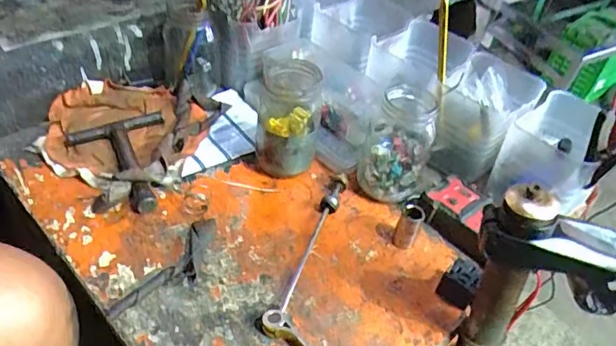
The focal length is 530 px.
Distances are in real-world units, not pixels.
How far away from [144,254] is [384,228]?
21.9 centimetres

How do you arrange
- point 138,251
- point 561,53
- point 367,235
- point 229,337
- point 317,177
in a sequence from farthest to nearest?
point 561,53 → point 317,177 → point 367,235 → point 138,251 → point 229,337

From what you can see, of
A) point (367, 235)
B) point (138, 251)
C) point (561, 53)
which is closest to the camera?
point (138, 251)

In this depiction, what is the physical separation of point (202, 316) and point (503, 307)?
8.87 inches

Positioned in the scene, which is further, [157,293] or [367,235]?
[367,235]

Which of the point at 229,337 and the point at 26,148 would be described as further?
the point at 26,148

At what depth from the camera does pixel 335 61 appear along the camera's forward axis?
0.626 meters

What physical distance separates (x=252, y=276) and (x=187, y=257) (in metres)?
0.057

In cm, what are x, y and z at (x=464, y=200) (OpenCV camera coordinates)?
(15.2, 2.7, 51.5)

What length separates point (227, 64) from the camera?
61.4 centimetres

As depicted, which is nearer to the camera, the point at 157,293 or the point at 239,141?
the point at 157,293

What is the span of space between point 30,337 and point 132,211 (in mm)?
145

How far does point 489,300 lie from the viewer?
0.380m

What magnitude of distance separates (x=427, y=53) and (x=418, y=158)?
0.229m

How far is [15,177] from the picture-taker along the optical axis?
491mm

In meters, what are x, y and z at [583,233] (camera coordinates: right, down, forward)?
(0.178, 0.040, 0.343)

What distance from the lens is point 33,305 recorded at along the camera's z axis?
1.178 feet

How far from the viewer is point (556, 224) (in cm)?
33.0

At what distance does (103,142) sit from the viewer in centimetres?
53.7

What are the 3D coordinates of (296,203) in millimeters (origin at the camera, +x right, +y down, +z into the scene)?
(-11, 30, 515)

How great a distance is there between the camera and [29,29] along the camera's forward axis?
56.1cm

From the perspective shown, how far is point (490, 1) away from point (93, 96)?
0.851 m

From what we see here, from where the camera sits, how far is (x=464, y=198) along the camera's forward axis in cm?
51.7
